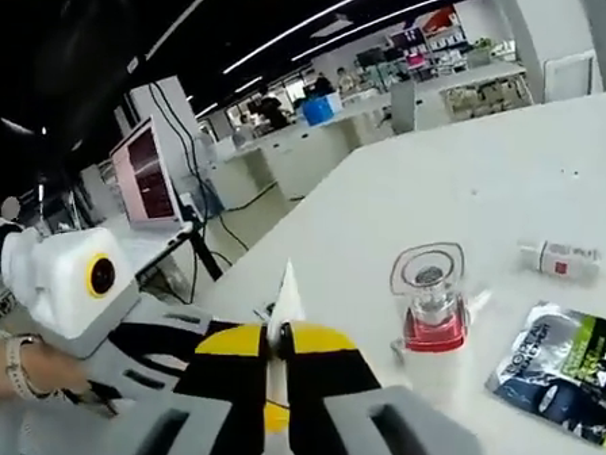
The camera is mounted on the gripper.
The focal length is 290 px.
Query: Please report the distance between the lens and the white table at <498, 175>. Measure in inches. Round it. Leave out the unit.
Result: 18
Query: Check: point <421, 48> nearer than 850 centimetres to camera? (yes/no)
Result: yes
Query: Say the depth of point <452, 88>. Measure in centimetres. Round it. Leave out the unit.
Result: 181
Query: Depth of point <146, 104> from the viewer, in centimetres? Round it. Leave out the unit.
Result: 372
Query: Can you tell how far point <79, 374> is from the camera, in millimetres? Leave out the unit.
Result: 130
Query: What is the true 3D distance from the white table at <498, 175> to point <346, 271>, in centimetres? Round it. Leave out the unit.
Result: 36
